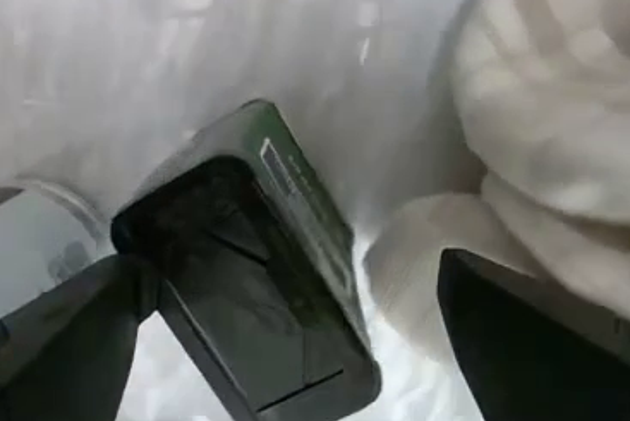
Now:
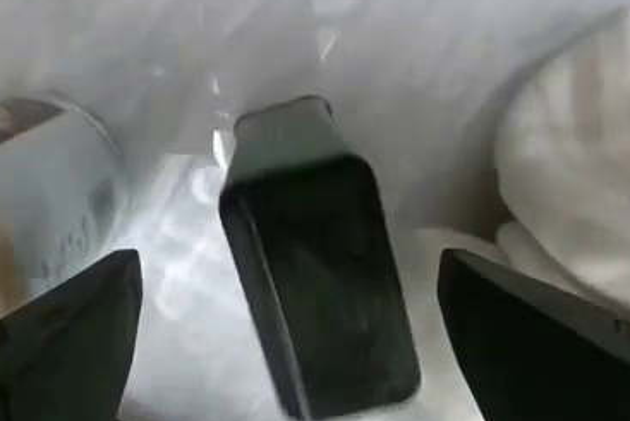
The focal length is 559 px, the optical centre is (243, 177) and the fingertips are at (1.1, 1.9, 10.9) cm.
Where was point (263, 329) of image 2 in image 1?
[194, 354]
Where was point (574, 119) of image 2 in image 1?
[529, 37]
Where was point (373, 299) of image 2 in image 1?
[296, 301]
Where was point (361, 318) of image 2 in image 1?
[292, 322]
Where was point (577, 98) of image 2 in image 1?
[525, 14]
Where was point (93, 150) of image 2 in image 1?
[60, 221]
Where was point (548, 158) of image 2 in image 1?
[505, 91]
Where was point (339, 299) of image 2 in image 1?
[261, 306]
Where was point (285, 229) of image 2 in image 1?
[176, 252]
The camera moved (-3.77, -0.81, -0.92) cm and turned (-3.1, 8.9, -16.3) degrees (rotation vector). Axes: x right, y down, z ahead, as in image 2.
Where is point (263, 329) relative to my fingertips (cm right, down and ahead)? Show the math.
In image 1: (194, 354)
Lens distortion: small
Without the rotation = (194, 354) rotated by (3.1, -8.9, 16.3) degrees = (62, 293)
Disparity in x = 62 - 263 = -201 px
Pixels from centre = 62 - 243 = -181 px
Depth = (focal length * move right - pixels from centre * move ahead) / disparity = (559 * (-3.77) - (-181) * (-0.92)) / (-201) = (-2107.43 - 166.52) / (-201) = -2273.95 / (-201) = 11.3 cm
Right of the camera = (x - centre x) * depth / focal length = (263 - 243) * 11.3 / 559 = 0.4 cm
Down from the camera = (y - centre y) * depth / focal length = (329 - 177) * 11.3 / 559 = 3.1 cm
From the fingertips = (right, down, depth) - fingertips = (0.4, 3.1, 11.3) - (1.1, 1.9, 10.9) = (-0.7, 1.2, 0.4) cm
Between the fingers? maybe
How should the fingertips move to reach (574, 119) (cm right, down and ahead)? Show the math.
In image 1: (529, 37)
Lens distortion: small
Without the rotation = (529, 37) rotated by (3.1, -8.9, 16.3) degrees = (460, 85)
Disparity in x = 460 - 574 = -114 px
Pixels from centre = 460 - 243 = 217 px
Depth = (focal length * move right - pixels from centre * move ahead) / disparity = (559 * (-3.77) - 217 * (-0.92)) / (-114) = (-2107.43 - (-199.64)) / (-114) = -1907.79 / (-114) = 16.7 cm
Right of the camera = (x - centre x) * depth / focal length = (574 - 243) * 16.7 / 559 = 9.9 cm
Down from the camera = (y - centre y) * depth / focal length = (119 - 177) * 16.7 / 559 = -1.7 cm
From the fingertips = (right, down, depth) - fingertips = (9.9, -1.7, 16.7) - (1.1, 1.9, 10.9) = (8.8, -3.6, 5.8) cm
Between the fingers? no
